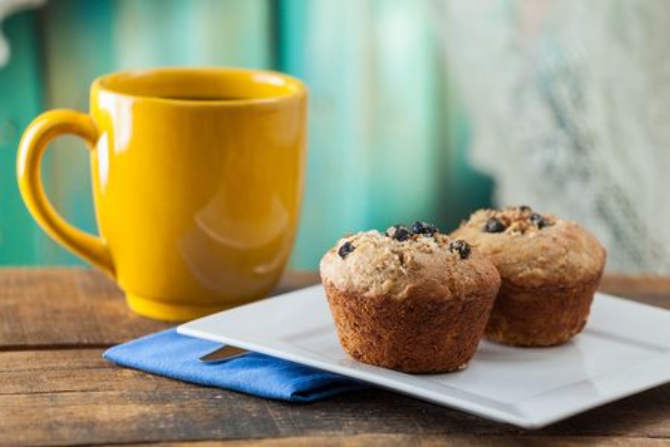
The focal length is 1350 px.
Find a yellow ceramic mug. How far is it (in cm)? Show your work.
Pixel: (182, 185)
Edges: (21, 191), (304, 173)
Apparent size = √((304 - 21)² + (191 - 173)²) = 284 px
Actual size ≈ 12.3 cm
Distance = focal length · actual size / apparent size = 1350 · 12.3 / 284 = 58.5 cm
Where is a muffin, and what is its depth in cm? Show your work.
Pixel: (408, 298)
Edges: (322, 277), (487, 315)
Apparent size = √((487 - 322)² + (315 - 277)²) = 169 px
Actual size ≈ 6.5 cm
Distance = focal length · actual size / apparent size = 1350 · 6.5 / 169 = 51.9 cm
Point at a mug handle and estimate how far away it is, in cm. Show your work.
Pixel: (37, 191)
Edges: (40, 115), (110, 276)
Apparent size = √((110 - 40)² + (276 - 115)²) = 176 px
Actual size ≈ 7.7 cm
Distance = focal length · actual size / apparent size = 1350 · 7.7 / 176 = 59.1 cm
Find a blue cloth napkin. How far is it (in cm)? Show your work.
Pixel: (228, 373)
Edges: (109, 349), (365, 388)
Apparent size = √((365 - 109)² + (388 - 349)²) = 259 px
Actual size ≈ 10.0 cm
Distance = focal length · actual size / apparent size = 1350 · 10.0 / 259 = 52.1 cm
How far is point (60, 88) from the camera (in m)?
0.832
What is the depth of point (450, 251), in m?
0.525
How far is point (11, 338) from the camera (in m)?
0.568
